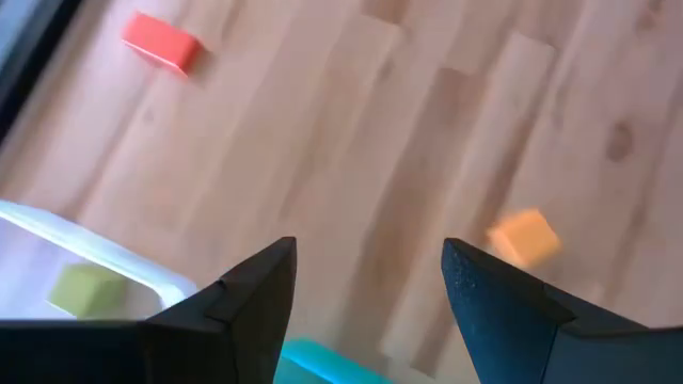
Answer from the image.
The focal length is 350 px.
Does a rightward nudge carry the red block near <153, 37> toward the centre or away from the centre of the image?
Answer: Toward the centre
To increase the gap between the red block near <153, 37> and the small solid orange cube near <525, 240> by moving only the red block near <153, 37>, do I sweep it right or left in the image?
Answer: Left
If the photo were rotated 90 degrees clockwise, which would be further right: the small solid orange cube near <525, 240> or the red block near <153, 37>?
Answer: The red block
